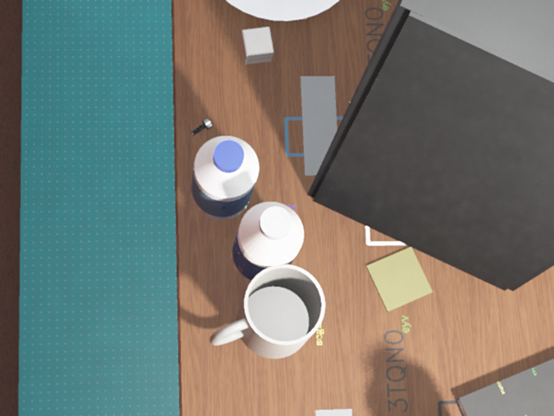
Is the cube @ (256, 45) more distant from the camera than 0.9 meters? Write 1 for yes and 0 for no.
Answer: 1
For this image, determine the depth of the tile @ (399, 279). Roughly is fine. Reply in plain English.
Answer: The depth is 1.4 meters.
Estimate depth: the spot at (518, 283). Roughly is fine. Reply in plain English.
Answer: The spot at (518, 283) sits about 1.3 meters away.
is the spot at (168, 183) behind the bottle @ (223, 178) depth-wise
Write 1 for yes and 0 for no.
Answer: 1
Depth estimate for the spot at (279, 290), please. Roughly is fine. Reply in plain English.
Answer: Estimated at 1.3 meters.
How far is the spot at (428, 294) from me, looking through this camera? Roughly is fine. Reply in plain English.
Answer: Looks like 1.4 meters.
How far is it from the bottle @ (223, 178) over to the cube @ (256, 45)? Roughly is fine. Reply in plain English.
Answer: It's about 0.2 meters.
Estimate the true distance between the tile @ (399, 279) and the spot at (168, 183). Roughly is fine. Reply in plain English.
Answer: ~1.0 meters
